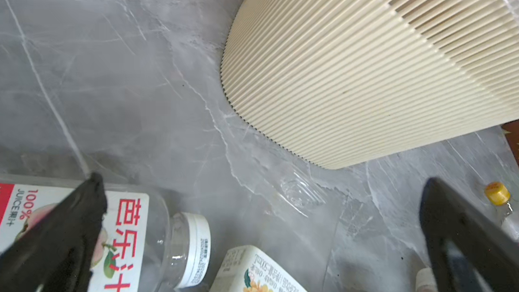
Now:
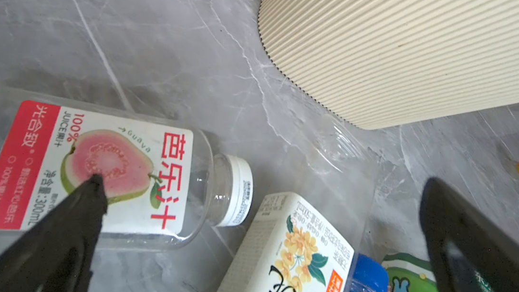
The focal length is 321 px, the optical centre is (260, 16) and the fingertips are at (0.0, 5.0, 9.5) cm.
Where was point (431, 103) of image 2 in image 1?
[385, 141]
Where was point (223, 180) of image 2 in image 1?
[180, 240]
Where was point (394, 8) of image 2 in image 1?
[333, 60]
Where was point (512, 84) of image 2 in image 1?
[448, 120]
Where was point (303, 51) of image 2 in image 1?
[262, 100]
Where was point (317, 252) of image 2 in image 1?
out of view
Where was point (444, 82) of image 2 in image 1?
[389, 122]
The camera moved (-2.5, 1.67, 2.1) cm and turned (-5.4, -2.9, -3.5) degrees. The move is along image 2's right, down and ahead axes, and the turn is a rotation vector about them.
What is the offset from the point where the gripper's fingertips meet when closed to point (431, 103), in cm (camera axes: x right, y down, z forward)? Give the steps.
Same point in image 1: (385, 141)
Lens distortion: small
With the camera's turn undone = (385, 141) rotated by (5.4, 2.9, 3.5) degrees = (393, 117)
Parallax in x = 393 - 431 = -38 px
Pixels from centre = 393 - 260 = 133 px
Depth = (focal length * move right - pixels from centre * move ahead) / parallax = (321 * (-2.5) - 133 * 2.1) / (-38) = (-802.5 - 279.3) / (-38) = -1081.8 / (-38) = 28.5 cm
Right of the camera ≈ 15.3 cm
Down from the camera ≈ 7.2 cm
From the fingertips = (right, down, depth) - fingertips = (15.3, 7.2, 28.5) - (0.0, 5.0, 9.5) = (15.3, 2.2, 19.0) cm
Between the fingers? no
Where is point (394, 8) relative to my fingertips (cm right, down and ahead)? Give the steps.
Same point in image 1: (333, 60)
Lens distortion: small
With the camera's turn undone = (333, 60) rotated by (5.4, 2.9, 3.5) degrees = (348, 35)
Parallax in x = 348 - 394 = -46 px
Pixels from centre = 348 - 260 = 88 px
Depth = (focal length * move right - pixels from centre * move ahead) / parallax = (321 * (-2.5) - 88 * 2.1) / (-46) = (-802.5 - 184.8) / (-46) = -987.3 / (-46) = 21.5 cm
Right of the camera = (x - centre x) * depth / focal length = (394 - 260) * 21.5 / 321 = 9.0 cm
Down from the camera = (y - centre y) * depth / focal length = (8 - 16) * 21.5 / 321 = -0.5 cm
From the fingertips = (right, down, depth) - fingertips = (9.0, -0.5, 21.5) - (0.0, 5.0, 9.5) = (9.0, -5.5, 12.0) cm
Between the fingers? no
